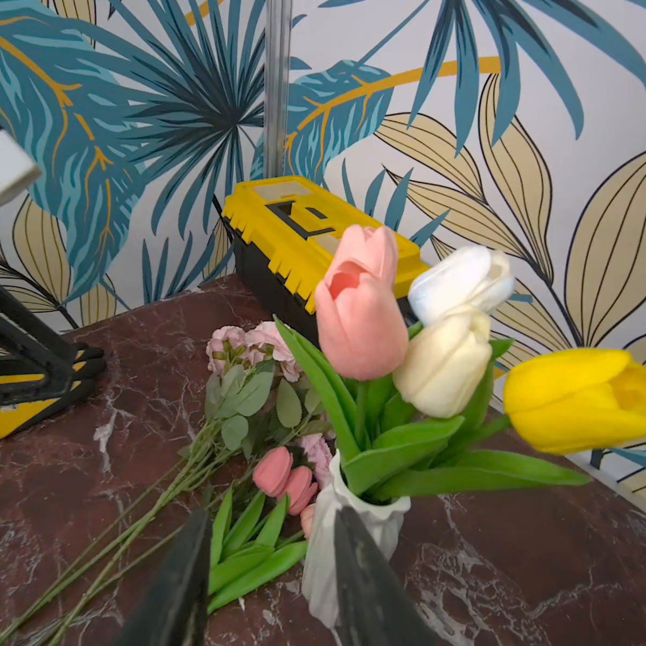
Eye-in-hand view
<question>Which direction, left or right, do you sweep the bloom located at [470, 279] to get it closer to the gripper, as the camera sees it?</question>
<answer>Left</answer>
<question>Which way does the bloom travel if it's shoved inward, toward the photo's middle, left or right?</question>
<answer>Left</answer>
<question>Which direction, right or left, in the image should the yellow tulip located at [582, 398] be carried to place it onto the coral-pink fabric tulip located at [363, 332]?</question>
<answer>Left</answer>
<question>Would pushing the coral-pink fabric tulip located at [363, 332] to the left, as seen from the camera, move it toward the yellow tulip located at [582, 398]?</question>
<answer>No</answer>
